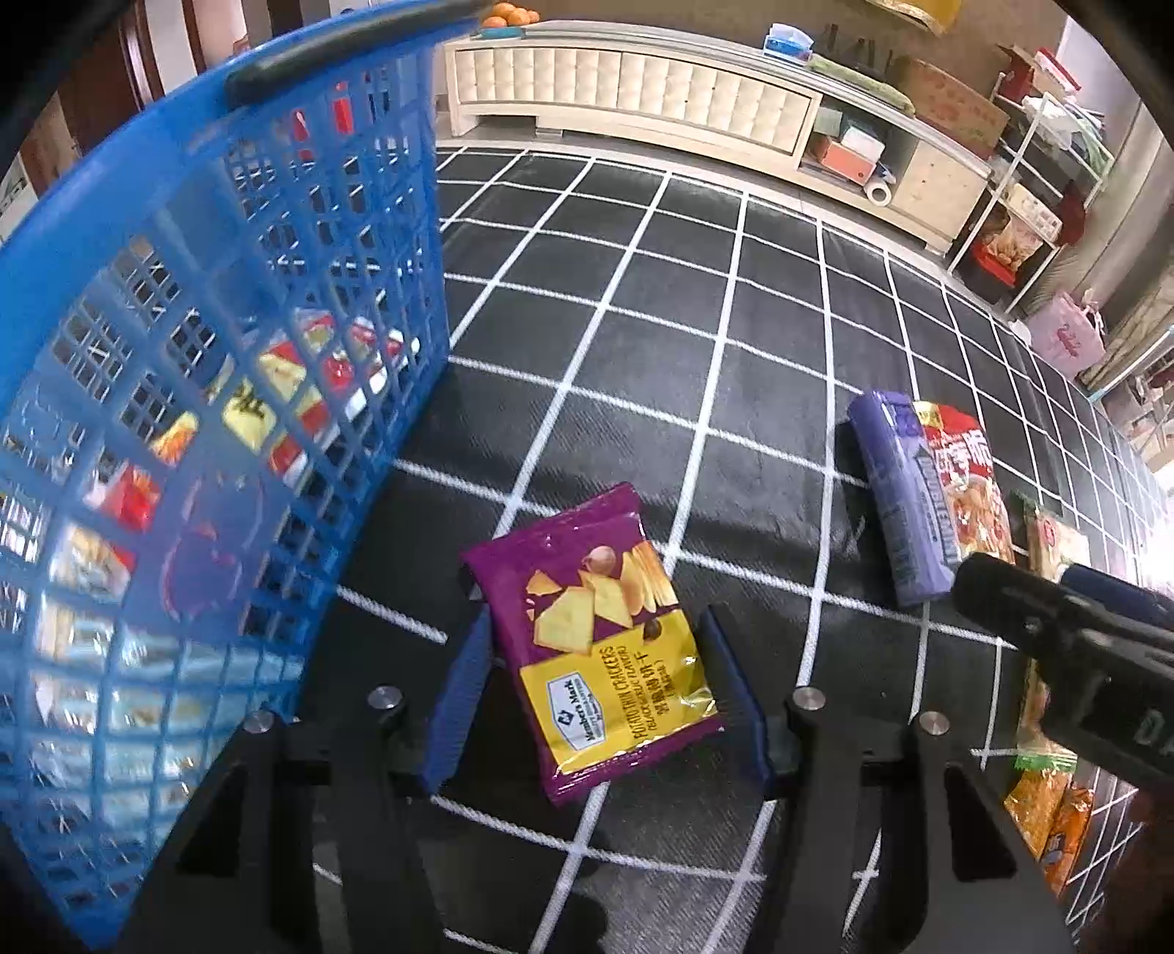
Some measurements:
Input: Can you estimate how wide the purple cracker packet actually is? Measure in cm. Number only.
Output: 4.4
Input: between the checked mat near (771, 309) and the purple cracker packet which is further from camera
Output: checked mat
